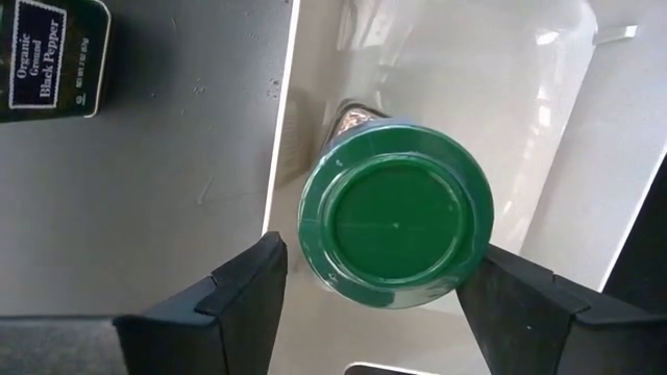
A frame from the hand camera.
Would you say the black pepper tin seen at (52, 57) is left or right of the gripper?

left

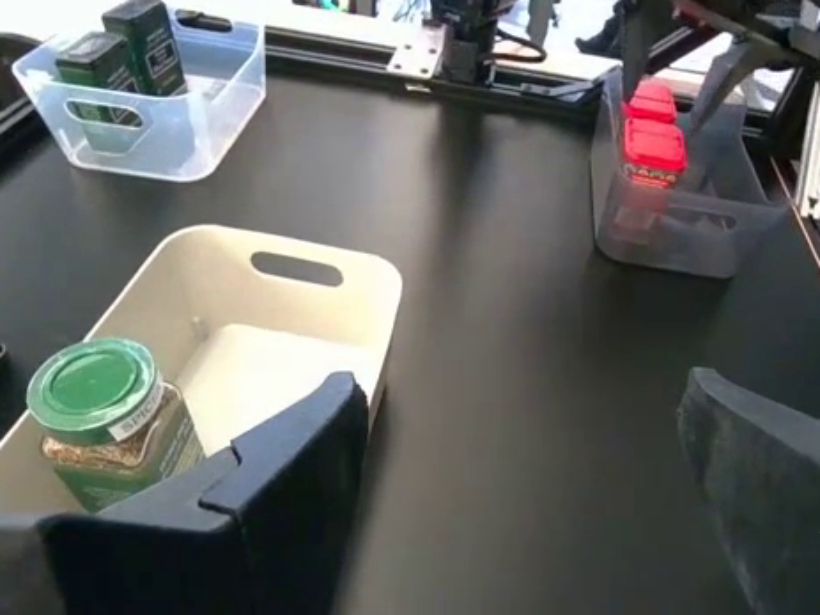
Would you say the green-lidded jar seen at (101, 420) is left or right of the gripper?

left

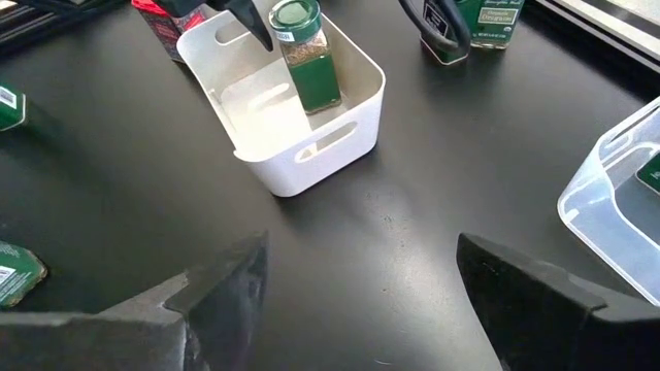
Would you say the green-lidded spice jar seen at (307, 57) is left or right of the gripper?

left

